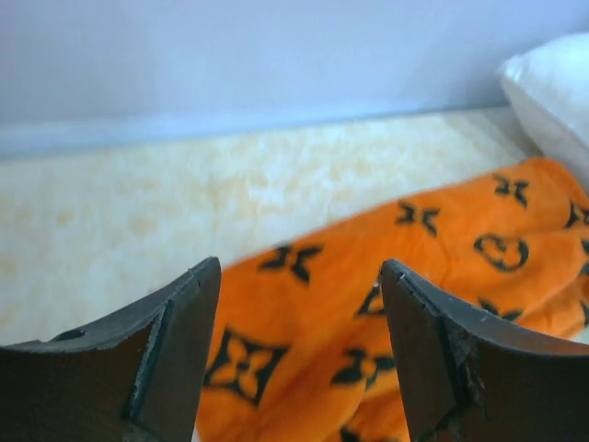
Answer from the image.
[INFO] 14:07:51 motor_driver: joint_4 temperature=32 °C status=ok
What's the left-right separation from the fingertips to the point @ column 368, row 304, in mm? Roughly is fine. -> right by 58
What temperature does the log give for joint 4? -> 32 °C
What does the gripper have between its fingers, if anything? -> The fingers are apart and don't appear to be gripping anything.
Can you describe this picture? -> Two dark gripper fingers are in front of a rumpled orange cloth with black flower-like shapes, on a pale surface by a plain light wall, with part of a white object at the upper right.
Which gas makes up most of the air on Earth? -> Nitrogen
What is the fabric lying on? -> A pale, speckled surface
